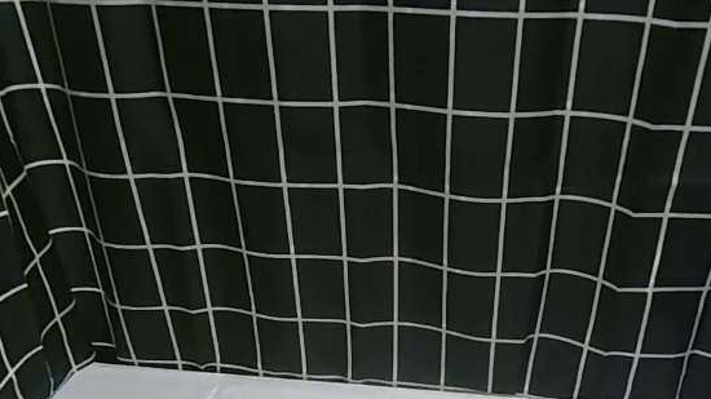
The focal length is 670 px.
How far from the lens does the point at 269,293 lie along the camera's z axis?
712mm

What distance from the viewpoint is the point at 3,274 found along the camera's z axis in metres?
0.633

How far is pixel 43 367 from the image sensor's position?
0.698 m

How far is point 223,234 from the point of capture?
0.697 metres

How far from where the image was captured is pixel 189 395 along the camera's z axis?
0.721 meters

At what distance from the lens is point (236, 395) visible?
0.717 m
